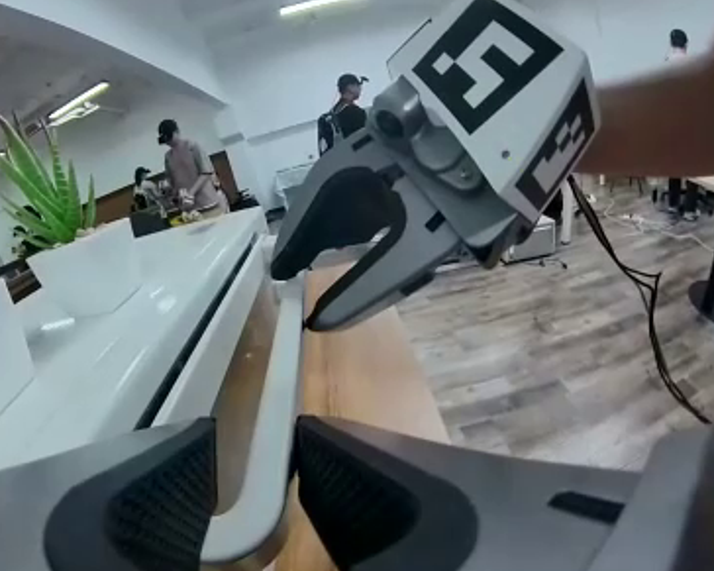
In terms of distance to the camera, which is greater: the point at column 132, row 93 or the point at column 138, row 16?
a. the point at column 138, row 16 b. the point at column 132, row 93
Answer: b
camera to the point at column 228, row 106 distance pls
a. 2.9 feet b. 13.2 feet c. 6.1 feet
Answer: b
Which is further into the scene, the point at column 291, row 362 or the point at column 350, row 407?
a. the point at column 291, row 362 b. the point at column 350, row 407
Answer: b
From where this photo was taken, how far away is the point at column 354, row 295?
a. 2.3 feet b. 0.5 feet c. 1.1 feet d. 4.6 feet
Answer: b
